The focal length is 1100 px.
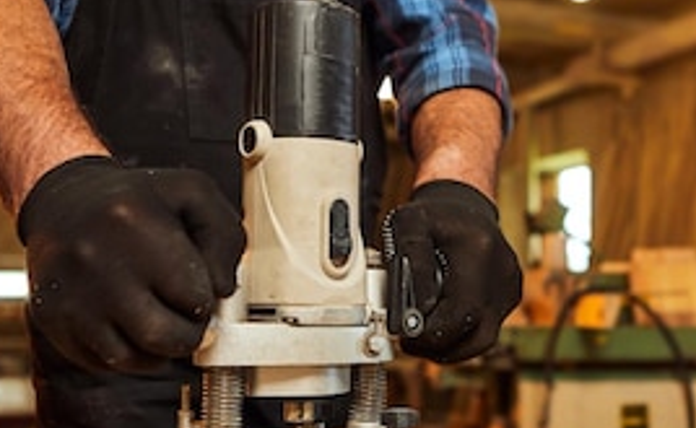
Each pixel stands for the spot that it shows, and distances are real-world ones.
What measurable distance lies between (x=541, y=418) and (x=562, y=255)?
27.6 inches

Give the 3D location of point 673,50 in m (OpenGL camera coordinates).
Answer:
(2.31, 1.16, -7.58)

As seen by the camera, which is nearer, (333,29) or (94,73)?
(333,29)

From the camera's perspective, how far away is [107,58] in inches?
58.4

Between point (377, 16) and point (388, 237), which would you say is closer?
point (388, 237)

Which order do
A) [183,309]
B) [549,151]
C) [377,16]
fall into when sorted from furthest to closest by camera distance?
[549,151], [377,16], [183,309]

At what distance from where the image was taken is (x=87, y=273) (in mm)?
998

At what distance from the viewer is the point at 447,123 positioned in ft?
4.99

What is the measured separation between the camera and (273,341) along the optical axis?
1.02 m

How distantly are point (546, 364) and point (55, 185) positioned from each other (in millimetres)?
2612

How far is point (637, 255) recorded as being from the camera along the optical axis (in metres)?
4.00

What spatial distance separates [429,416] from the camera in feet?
22.2

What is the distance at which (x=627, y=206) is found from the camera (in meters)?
8.21

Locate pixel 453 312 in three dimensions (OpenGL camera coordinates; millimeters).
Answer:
(113, -106, -1171)

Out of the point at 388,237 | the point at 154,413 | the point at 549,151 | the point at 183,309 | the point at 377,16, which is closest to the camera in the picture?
the point at 183,309

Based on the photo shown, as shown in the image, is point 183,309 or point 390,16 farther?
point 390,16

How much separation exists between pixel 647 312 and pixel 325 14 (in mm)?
2722

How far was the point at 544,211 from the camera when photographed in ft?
13.3

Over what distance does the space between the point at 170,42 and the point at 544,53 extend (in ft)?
27.6

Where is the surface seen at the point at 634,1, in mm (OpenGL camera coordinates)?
(2158, 1606, -8079)

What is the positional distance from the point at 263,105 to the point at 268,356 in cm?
24

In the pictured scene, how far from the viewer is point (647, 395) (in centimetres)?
352

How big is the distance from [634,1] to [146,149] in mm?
7205
